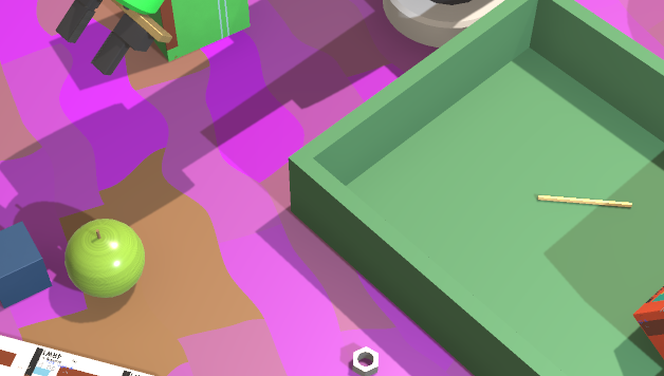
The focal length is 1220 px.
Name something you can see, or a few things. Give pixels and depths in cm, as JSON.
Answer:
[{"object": "block", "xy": [13, 264], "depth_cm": 95.6}, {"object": "nut", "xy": [368, 355], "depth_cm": 95.0}]

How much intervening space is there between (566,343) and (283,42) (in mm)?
396

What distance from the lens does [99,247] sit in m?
0.95

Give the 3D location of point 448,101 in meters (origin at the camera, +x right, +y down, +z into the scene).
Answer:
(0.104, -0.077, 1.092)

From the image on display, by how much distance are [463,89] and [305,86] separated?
5.69 inches

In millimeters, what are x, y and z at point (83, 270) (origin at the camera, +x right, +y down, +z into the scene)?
(-194, 65, 946)

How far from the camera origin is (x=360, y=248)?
3.190 ft

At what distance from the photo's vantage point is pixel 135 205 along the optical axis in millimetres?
1041

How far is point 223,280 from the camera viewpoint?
3.269ft

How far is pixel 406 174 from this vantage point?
41.58 inches

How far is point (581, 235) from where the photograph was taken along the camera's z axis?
101.9cm

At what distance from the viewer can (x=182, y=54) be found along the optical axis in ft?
3.74

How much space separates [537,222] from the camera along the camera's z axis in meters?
1.03
